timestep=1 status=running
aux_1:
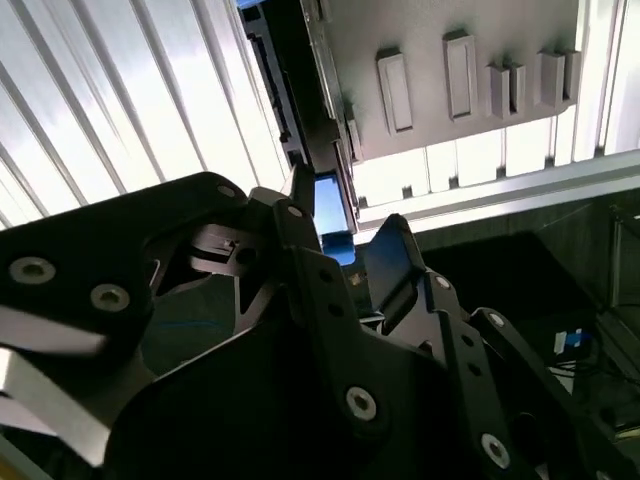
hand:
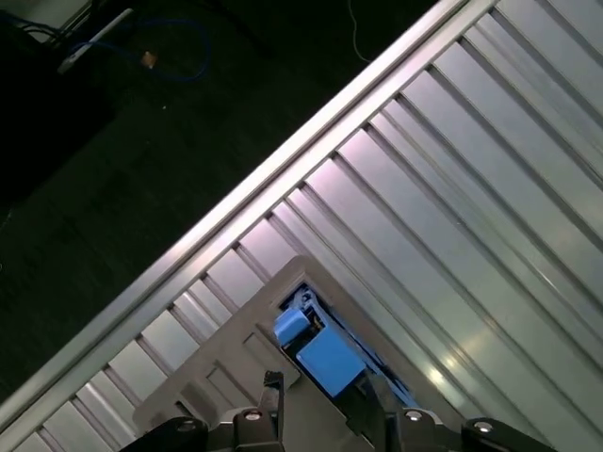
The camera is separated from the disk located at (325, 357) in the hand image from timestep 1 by 17.2 cm.
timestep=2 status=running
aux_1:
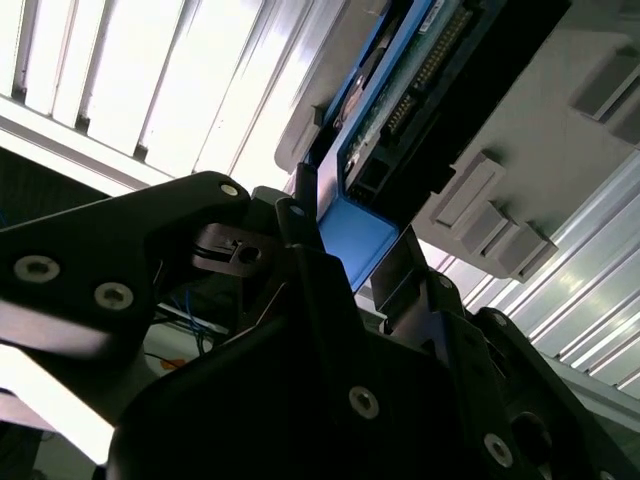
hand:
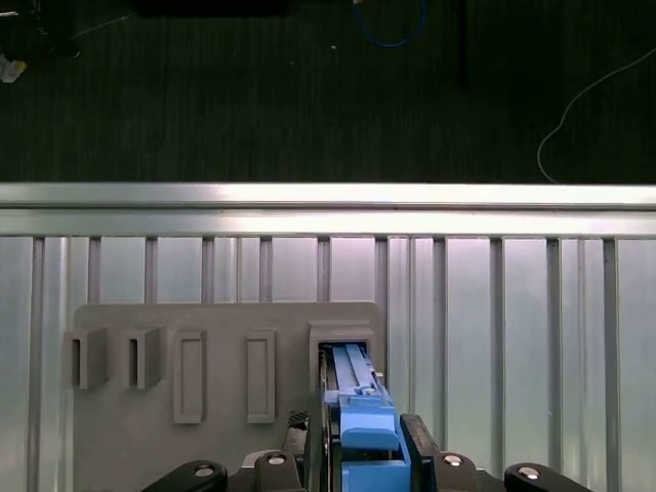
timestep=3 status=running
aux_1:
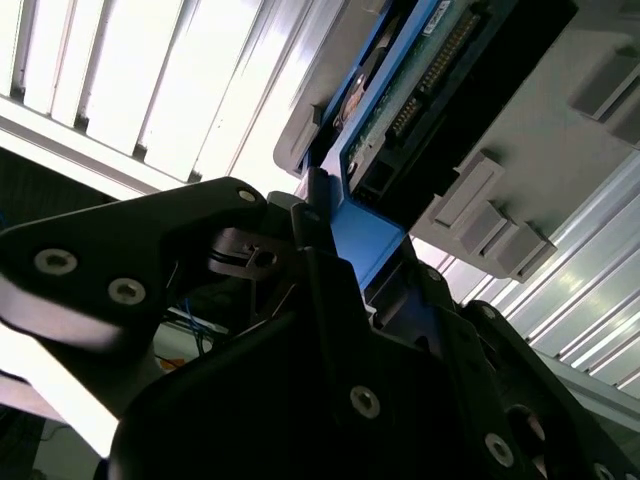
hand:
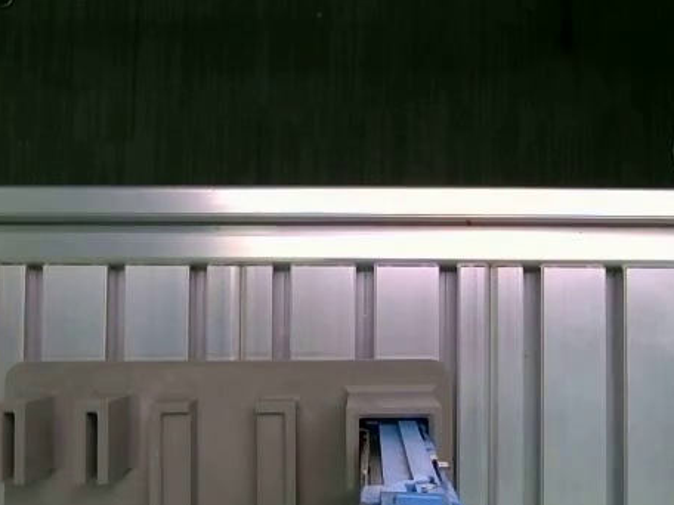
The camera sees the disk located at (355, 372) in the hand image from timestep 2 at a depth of 17.8 cm.
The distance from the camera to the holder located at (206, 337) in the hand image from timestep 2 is 26.5 cm.
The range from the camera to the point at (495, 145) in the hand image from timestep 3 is 110.9 cm.
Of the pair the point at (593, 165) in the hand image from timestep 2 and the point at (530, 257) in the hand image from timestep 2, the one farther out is the point at (593, 165) in the hand image from timestep 2.
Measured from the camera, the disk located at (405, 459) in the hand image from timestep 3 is 17.9 cm away.
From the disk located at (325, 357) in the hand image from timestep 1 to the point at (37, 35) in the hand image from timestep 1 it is 127.6 cm.
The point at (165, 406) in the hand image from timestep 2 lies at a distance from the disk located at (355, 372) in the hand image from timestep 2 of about 15.7 cm.
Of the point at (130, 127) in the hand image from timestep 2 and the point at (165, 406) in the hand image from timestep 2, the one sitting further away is the point at (130, 127) in the hand image from timestep 2.
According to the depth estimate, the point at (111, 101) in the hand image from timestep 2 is 111.7 cm from the camera.
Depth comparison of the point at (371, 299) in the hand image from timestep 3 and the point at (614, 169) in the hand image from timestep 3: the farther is the point at (614, 169) in the hand image from timestep 3.
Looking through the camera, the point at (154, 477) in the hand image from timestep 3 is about 25.9 cm away.
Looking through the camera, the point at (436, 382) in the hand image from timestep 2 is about 27.7 cm away.
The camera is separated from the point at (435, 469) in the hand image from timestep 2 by 10.2 cm.
